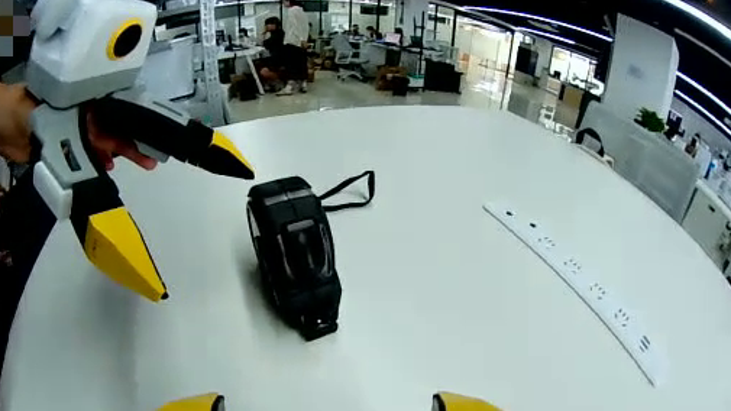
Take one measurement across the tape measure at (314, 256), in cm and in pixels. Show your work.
True size: about 10.0 cm
Edge pixels: (310, 187), (320, 335)
Apparent size = sqrt((320 - 310)^2 + (335 - 187)^2) = 148 px
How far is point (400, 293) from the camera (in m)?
0.240
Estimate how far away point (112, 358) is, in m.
0.183
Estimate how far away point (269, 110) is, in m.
3.120
